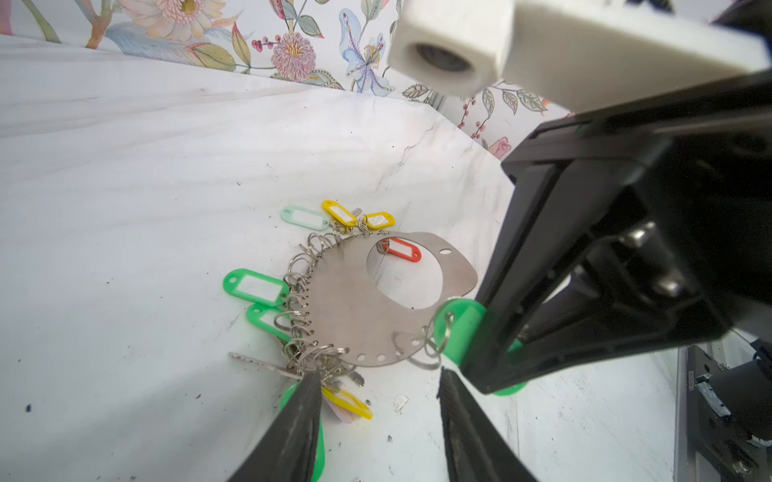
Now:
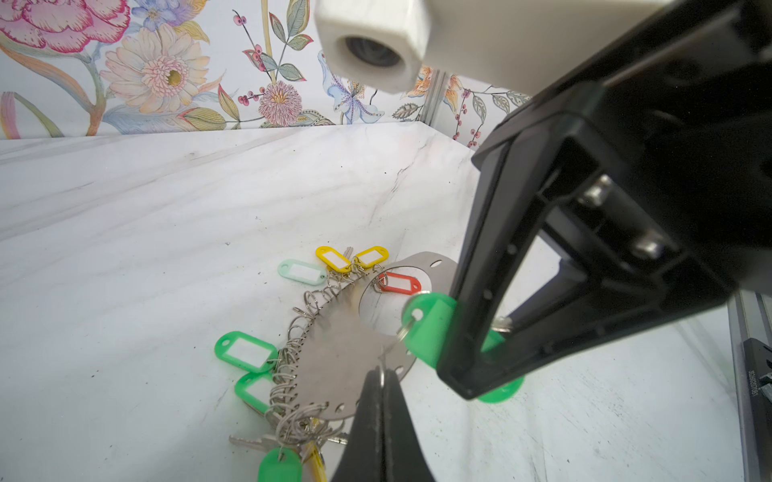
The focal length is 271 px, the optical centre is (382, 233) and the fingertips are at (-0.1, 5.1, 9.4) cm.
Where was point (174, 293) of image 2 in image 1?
[185, 221]
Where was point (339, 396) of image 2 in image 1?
[358, 347]
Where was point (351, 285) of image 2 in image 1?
[353, 238]
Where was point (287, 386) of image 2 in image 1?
[303, 320]
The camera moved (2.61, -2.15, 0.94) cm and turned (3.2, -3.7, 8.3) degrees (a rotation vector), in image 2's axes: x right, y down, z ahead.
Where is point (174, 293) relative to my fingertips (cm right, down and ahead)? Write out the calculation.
Same point in image 1: (185, 221)
Lens distortion: small
Corrected for the turn = (185, 221) rotated by (-3.2, 3.7, -8.3) degrees = (212, 262)
Shift in x = 212 − 174 = 38 px
Pixels from centre = 212 − 382 = -170 px
Depth = (focal length × move right − pixels from centre × move ahead) ÷ shift = (271 × 2.61 − (-170) × 0.94) ÷ 38 = (707.31 − (-159.8)) ÷ 38 = 867.11 ÷ 38 = 22.8 cm
Right of the camera ≈ -17.5 cm
Down from the camera ≈ 4.7 cm
Offset = (right, down, depth) − fingertips = (-17.5, 4.7, 22.8) − (-0.1, 5.1, 9.4) = (-17.4, -0.4, 13.4) cm
Between the fingers? no
